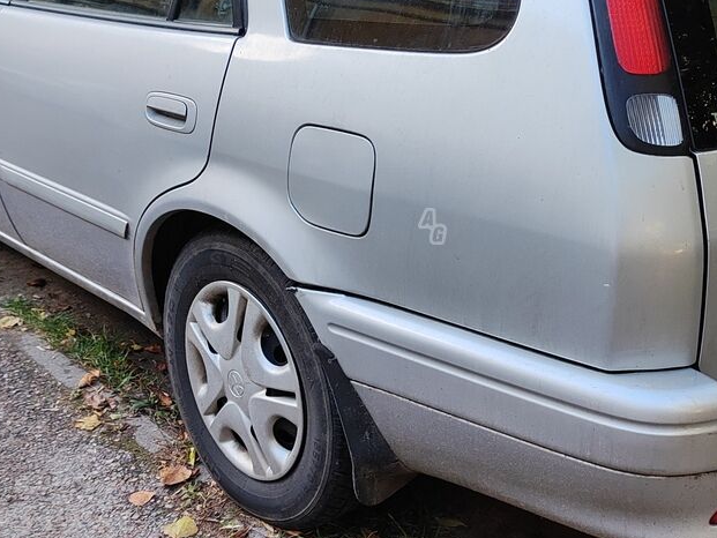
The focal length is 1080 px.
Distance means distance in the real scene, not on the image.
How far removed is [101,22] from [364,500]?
59.2 inches

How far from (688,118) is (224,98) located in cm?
114

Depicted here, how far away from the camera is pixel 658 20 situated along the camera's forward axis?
1898 mm

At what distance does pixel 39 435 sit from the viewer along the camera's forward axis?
3332mm

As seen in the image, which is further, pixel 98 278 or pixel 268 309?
pixel 98 278

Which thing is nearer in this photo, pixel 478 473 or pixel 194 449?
pixel 478 473

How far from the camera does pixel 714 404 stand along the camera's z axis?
190cm

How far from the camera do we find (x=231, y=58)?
256 centimetres

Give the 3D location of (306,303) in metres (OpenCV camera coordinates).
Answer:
(-0.11, 0.07, 2.43)

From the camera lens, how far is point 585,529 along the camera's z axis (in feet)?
7.04

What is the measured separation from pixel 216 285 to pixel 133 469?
0.70 meters

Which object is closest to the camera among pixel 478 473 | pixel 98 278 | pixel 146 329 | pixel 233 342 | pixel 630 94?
pixel 630 94

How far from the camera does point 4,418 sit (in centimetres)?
343

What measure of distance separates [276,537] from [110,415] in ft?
2.83

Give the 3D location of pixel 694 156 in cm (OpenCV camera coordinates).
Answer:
(59, -20, 186)

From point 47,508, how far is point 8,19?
1496mm

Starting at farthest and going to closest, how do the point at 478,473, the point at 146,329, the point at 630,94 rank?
1. the point at 146,329
2. the point at 478,473
3. the point at 630,94

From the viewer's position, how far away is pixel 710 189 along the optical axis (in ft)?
6.11

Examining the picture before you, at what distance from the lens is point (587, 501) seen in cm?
208

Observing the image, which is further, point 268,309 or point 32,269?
point 32,269

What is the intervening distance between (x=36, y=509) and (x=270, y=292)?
3.18 feet

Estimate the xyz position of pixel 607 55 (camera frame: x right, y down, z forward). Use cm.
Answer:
(44, -38, 188)

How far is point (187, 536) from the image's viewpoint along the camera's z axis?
9.32 ft
